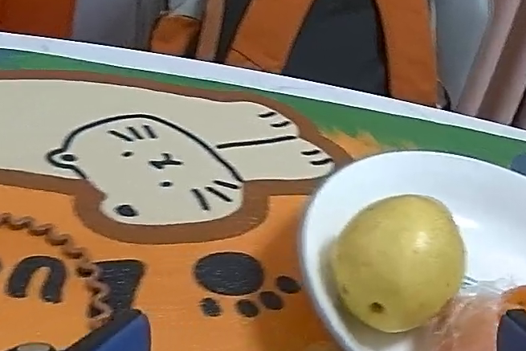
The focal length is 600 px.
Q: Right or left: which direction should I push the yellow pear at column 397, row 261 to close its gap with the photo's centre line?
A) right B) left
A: B
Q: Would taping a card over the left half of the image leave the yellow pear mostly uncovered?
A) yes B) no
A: A
